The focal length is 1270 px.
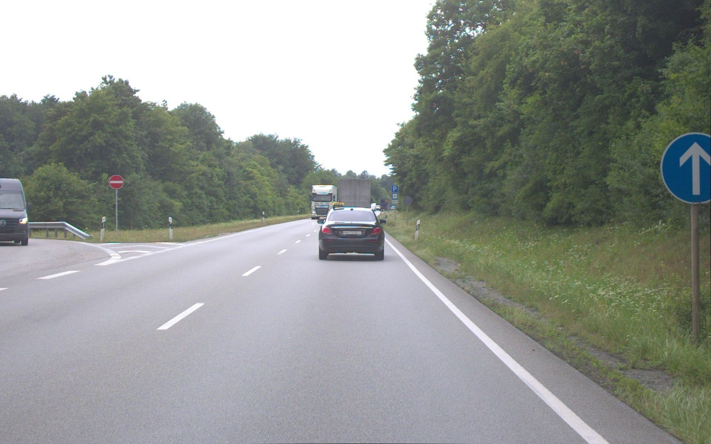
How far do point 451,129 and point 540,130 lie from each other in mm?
23274

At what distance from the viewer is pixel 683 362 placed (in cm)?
1177

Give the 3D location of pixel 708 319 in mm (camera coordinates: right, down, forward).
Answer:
(4528, 1294, 16158)

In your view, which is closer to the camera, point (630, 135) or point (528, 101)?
point (630, 135)

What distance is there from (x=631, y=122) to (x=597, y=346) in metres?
20.0

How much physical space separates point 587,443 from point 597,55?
2651cm

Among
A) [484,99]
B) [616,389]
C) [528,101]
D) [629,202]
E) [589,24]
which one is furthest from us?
[484,99]

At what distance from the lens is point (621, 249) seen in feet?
93.8

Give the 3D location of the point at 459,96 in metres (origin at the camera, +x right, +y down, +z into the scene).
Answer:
(5.39, -6.10, 64.22)

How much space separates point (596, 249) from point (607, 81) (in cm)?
635

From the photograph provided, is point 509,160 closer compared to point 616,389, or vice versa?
point 616,389

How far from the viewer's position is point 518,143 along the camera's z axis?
46.8 metres

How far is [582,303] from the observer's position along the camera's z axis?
18259 millimetres

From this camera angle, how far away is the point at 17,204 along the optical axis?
48059mm

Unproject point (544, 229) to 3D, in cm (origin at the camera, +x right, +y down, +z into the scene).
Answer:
(670, 43, 4452)

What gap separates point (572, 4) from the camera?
41.7 m

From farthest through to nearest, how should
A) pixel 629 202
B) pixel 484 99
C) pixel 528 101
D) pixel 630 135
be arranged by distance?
pixel 484 99, pixel 528 101, pixel 630 135, pixel 629 202

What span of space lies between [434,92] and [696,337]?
51838 mm

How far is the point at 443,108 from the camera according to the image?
224 ft

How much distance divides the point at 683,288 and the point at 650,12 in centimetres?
1422

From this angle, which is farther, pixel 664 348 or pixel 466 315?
pixel 466 315

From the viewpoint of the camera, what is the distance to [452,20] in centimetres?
6698

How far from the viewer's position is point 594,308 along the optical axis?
17877 mm
